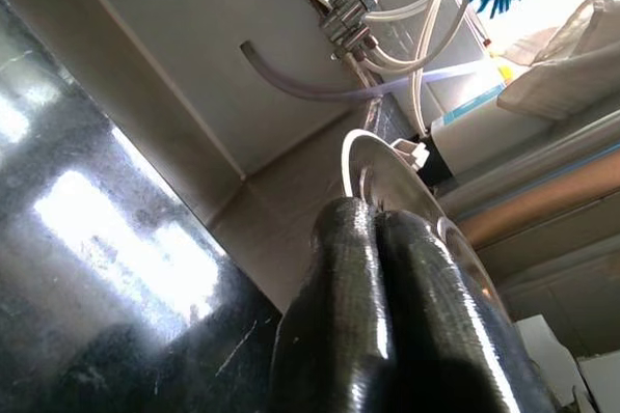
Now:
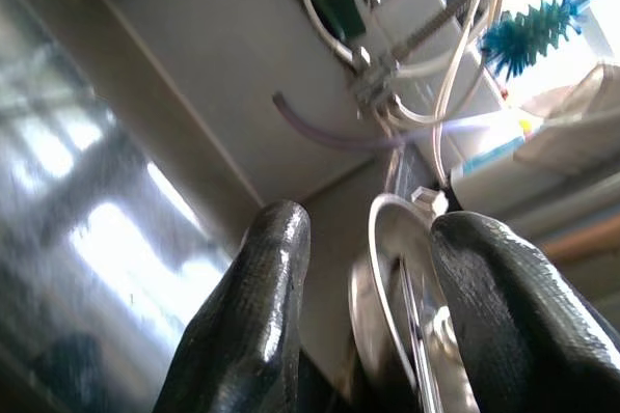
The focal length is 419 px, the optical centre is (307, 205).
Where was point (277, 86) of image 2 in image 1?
[246, 34]
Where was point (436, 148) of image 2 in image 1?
[416, 99]
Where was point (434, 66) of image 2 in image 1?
[414, 8]
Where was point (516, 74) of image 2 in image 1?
[502, 10]
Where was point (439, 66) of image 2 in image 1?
[419, 8]
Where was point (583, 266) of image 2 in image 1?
[569, 213]
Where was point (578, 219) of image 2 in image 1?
[566, 164]
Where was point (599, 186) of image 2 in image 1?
[588, 128]
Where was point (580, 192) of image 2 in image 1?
[567, 135]
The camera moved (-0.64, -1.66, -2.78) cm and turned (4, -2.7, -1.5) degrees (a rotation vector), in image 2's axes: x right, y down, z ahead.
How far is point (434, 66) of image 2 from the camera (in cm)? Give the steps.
Match in image 1: (414, 8)
Lens distortion: small
With the camera's turn undone = (414, 8) rotated by (-4, 2.7, 1.5) degrees = (436, 43)
Shift in y = 43 - 66 = -23 px
Pixels from centre = 43 - 205 = -162 px
Depth = (focal length * move down - pixels from centre * move ahead) / shift = (419 * (-1.66) - (-162) * (-2.78)) / (-23) = (-695.54 - 450.36) / (-23) = -1145.9 / (-23) = 49.8 cm
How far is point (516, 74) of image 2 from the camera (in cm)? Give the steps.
Match in image 1: (502, 10)
Lens distortion: small
With the camera's turn undone = (502, 10) rotated by (-4, 2.7, 1.5) degrees = (525, 46)
Shift in y = 46 - 74 = -28 px
Pixels from centre = 46 - 205 = -159 px
Depth = (focal length * move down - pixels from centre * move ahead) / shift = (419 * (-1.66) - (-159) * (-2.78)) / (-28) = (-695.54 - 442.02) / (-28) = -1137.56 / (-28) = 40.6 cm
